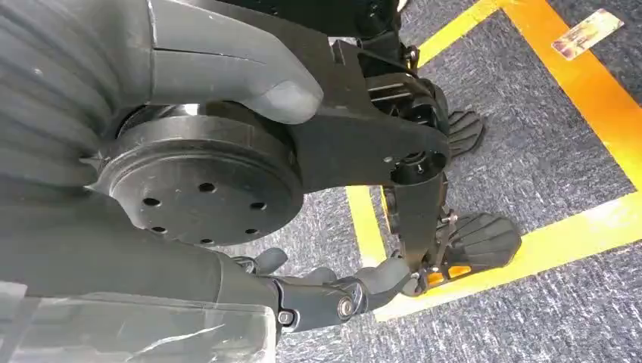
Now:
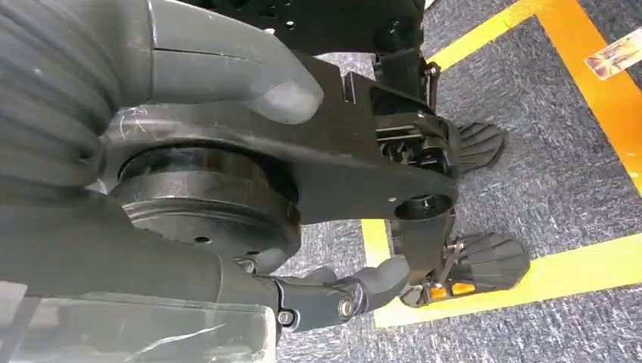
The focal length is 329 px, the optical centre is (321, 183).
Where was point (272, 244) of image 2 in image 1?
[276, 195]
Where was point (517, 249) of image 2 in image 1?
[507, 226]
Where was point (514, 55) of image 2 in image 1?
[485, 46]
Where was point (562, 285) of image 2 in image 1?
[553, 256]
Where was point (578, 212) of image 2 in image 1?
[561, 184]
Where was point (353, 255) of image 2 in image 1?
[347, 253]
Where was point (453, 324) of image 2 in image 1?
[453, 308]
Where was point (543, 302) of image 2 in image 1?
[537, 275]
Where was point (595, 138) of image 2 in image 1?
[569, 114]
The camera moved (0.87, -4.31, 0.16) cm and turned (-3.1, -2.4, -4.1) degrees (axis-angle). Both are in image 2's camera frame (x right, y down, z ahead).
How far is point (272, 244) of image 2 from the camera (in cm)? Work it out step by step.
In image 1: (276, 195)
Lens distortion: small
With the camera's turn undone = (276, 195) rotated by (3.1, 2.4, 4.1) degrees = (290, 174)
Disparity in y = 174 - 244 = -70 px
Pixels from centre = 174 - 183 = -9 px
Depth = (focal length * move down - pixels from centre * move ahead) / disparity = (329 * (-4.31) - (-9) * 0.16) / (-70) = (-1417.99 - (-1.44)) / (-70) = -1416.55 / (-70) = 20.2 cm
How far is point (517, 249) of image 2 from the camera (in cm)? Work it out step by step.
In image 1: (507, 226)
Lens distortion: small
With the camera's turn undone = (507, 226) rotated by (3.1, 2.4, 4.1) degrees = (521, 223)
Disparity in y = 223 - 249 = -26 px
Pixels from centre = 223 - 183 = 40 px
Depth = (focal length * move down - pixels from centre * move ahead) / disparity = (329 * (-4.31) - 40 * 0.16) / (-26) = (-1417.99 - 6.4) / (-26) = -1424.39 / (-26) = 54.8 cm
